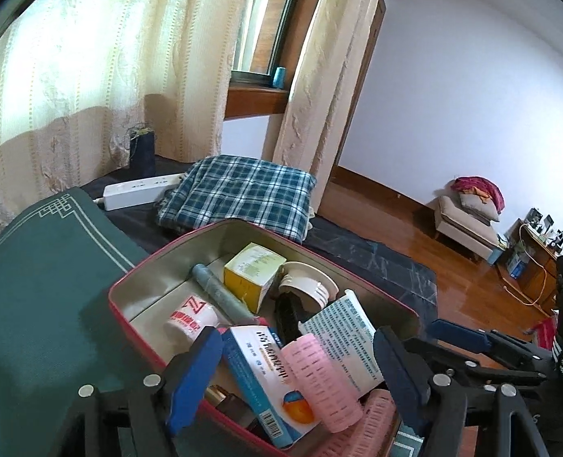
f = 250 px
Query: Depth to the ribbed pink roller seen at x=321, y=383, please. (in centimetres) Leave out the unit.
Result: 13.9
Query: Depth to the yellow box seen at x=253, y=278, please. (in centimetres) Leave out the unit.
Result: 23.2
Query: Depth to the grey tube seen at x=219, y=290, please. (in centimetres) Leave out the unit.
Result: 23.9
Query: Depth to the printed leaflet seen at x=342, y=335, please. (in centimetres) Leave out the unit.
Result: 16.9
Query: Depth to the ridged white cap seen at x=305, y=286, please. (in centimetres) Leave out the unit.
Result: 23.1
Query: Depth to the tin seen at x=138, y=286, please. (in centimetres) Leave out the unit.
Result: 20.3
